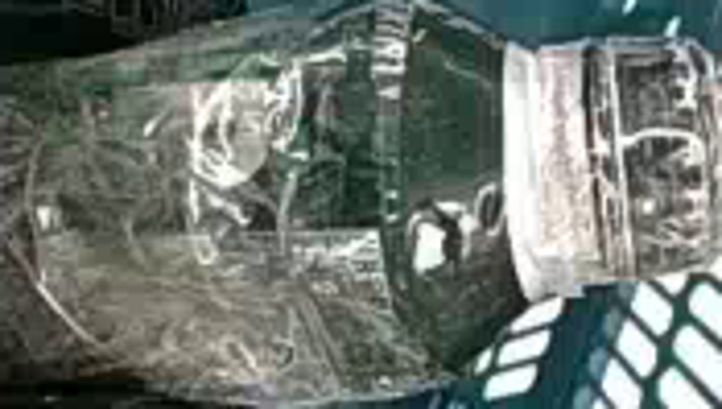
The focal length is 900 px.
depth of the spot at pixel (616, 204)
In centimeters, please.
The spot at pixel (616, 204) sits about 13.4 cm away.
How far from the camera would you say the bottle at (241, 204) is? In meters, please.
Roughly 0.143 m from the viewpoint.
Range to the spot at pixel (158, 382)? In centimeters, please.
Somewhere near 16.4 cm.
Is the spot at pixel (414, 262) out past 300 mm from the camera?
nope
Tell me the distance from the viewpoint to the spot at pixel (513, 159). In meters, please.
About 0.138 m.
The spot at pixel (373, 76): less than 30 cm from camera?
yep
